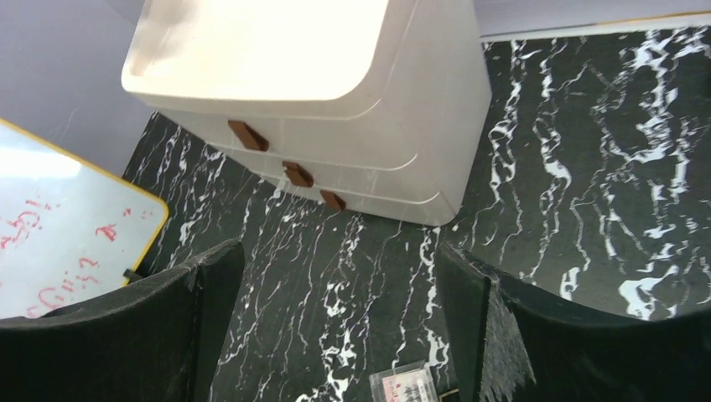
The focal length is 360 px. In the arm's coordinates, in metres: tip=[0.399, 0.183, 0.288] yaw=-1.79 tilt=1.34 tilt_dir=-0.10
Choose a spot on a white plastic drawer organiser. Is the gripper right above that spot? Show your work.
White plastic drawer organiser: at (332, 90)
Where the gripper would land: (466, 320)
Offset right in the picture ≈ -0.015 m
Offset up in the picture ≈ 0.105 m
Picture right, in the arm's axes = (cos(yaw), sin(yaw)) = (cos(-1.79), sin(-1.79)) = (-0.217, -0.976)
Picture up, in the arm's axes = (-sin(yaw), cos(yaw)) = (0.976, -0.217)
Move = offset right × picture right + offset up × picture up = -0.015 × (-0.217, -0.976) + 0.105 × (0.976, -0.217) = (0.106, -0.008) m
New position = tip + move = (0.399, 0.183) + (0.106, -0.008) = (0.505, 0.175) m
Distance to move = √(0.106² + (-0.008)²) = 0.106 m
Lined up (within 0.02 m)? 0.106 ≥ 0.02, so no
